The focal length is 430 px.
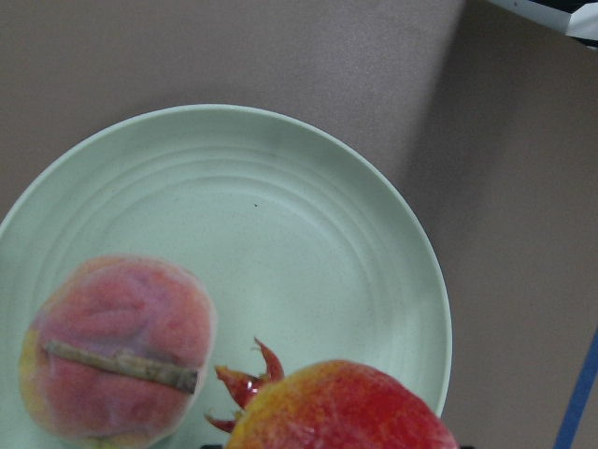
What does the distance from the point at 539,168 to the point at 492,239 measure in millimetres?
51

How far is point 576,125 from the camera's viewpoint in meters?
0.26

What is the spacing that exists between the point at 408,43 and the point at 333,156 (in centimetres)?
8.6

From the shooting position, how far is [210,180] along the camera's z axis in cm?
22.7

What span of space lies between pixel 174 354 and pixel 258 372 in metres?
0.08

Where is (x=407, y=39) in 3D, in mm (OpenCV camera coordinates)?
(62, -105, 248)

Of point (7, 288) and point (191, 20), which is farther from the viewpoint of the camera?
point (191, 20)

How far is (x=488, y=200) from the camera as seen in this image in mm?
249

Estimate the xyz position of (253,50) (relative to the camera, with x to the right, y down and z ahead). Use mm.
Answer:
(-25, -96, 241)

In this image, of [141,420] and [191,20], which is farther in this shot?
[191,20]

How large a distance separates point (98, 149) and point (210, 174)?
5.5 centimetres

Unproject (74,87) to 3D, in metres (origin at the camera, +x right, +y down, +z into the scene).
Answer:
(-0.121, -0.073, 0.232)

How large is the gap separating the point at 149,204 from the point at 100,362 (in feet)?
0.30

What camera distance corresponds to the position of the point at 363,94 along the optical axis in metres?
0.24

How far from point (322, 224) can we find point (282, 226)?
2.2cm

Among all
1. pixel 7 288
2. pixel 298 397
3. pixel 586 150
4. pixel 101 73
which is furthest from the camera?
pixel 586 150

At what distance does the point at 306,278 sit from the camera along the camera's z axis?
0.23m

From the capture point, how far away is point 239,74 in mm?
240

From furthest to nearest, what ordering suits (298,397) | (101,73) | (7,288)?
(101,73)
(7,288)
(298,397)

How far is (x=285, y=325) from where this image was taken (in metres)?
0.23

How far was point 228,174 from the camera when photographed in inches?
8.95

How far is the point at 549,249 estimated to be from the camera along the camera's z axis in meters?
0.25

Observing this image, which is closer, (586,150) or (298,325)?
(298,325)
